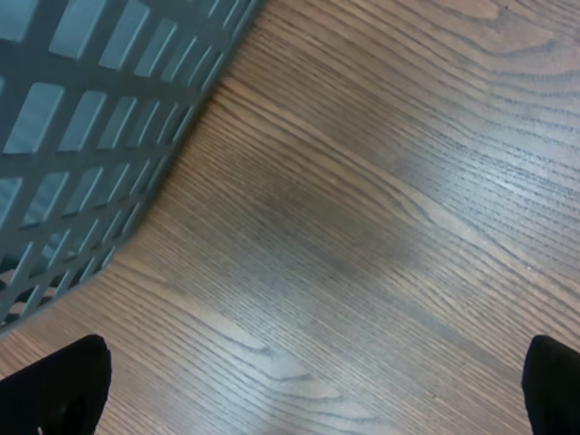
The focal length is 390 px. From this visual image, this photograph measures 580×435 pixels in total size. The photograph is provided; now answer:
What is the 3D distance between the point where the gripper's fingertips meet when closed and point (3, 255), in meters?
0.155

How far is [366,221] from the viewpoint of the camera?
0.909ft

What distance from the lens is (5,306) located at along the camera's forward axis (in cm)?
20.2

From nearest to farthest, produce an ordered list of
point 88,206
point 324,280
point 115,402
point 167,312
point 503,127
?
point 88,206 < point 503,127 < point 324,280 < point 167,312 < point 115,402

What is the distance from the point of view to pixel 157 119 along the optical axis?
9.30 inches

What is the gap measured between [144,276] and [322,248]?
0.148 metres

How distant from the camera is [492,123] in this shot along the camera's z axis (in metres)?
0.249

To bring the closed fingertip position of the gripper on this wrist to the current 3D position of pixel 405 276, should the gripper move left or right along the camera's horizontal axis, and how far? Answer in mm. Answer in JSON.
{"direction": "right", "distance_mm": 79}

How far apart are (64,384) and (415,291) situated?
23.9 centimetres

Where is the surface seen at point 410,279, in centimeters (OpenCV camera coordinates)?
(8.6, 4.5, 27.6)

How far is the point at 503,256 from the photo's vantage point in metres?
0.260

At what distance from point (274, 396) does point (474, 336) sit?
161mm

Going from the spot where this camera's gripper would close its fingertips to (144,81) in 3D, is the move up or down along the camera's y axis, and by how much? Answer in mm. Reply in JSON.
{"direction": "up", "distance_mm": 102}

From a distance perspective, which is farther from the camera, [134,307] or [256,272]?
[134,307]

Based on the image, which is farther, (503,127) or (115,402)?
(115,402)

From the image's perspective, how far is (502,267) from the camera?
261 mm

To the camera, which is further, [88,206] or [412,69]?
[412,69]

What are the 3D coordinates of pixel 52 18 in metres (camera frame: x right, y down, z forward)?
(-0.076, -0.064, 0.129)

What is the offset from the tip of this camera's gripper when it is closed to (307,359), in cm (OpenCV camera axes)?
(1.0, 7.6, 20.9)

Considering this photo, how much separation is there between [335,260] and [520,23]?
19.5 centimetres

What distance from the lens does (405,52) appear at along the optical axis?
254 mm

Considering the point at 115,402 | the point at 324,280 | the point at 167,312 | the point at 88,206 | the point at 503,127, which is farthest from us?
the point at 115,402

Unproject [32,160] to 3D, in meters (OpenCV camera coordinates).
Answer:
(-0.102, -0.023, 0.160)

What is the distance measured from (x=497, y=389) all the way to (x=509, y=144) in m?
0.175

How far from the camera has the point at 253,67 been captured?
0.278 m

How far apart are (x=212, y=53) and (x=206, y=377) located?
0.814 feet

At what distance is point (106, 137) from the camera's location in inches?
8.30
